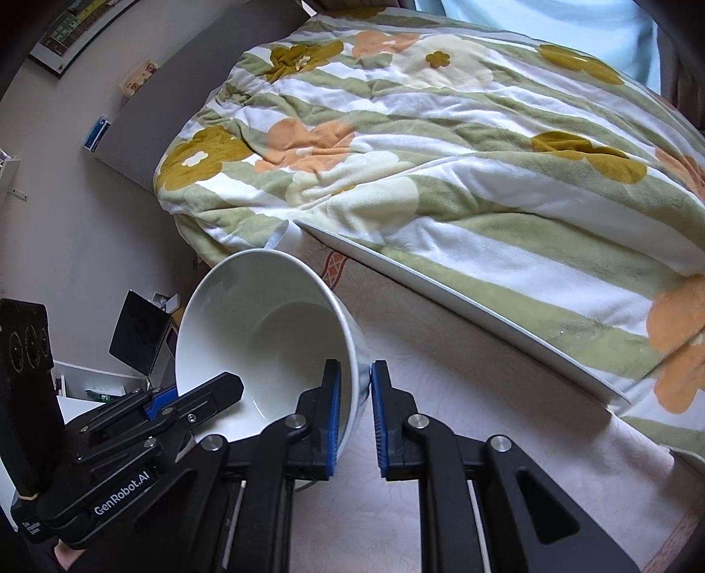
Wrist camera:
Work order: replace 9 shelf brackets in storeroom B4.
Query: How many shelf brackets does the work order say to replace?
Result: The work order says to replace 9 shelf brackets.
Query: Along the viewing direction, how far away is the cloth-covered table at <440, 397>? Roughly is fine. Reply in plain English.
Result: I'd say 6 in.
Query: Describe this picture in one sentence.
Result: A black robotic gripper holds a white bowl or cup by its rim above a pale cloth-covered surface, next to a bed with a striped, flowered cover.
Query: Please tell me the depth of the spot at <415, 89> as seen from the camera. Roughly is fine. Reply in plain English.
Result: I'd estimate 18 in.
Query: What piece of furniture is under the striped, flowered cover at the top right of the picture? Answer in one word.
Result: Bed
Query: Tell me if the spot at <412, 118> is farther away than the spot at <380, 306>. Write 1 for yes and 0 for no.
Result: 1
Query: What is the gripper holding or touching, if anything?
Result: A white bowl or cup
